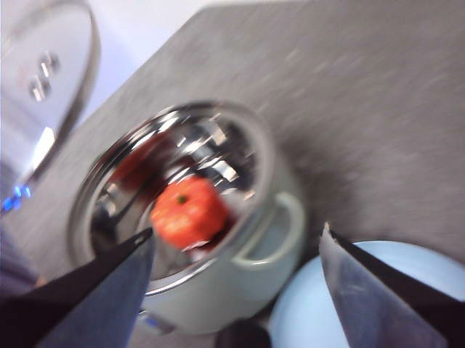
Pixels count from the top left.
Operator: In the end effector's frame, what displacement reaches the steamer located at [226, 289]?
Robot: left 1.0 centimeters, down 12.2 centimeters and forward 11.0 centimeters
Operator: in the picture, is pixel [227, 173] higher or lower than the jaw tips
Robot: higher
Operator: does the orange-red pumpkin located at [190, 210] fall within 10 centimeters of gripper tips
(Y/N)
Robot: N
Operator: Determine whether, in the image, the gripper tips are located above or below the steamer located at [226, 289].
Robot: above
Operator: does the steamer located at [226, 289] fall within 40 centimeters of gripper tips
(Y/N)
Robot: Y
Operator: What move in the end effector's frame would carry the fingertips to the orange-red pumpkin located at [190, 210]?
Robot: left 4.9 centimeters, down 8.7 centimeters and forward 18.7 centimeters
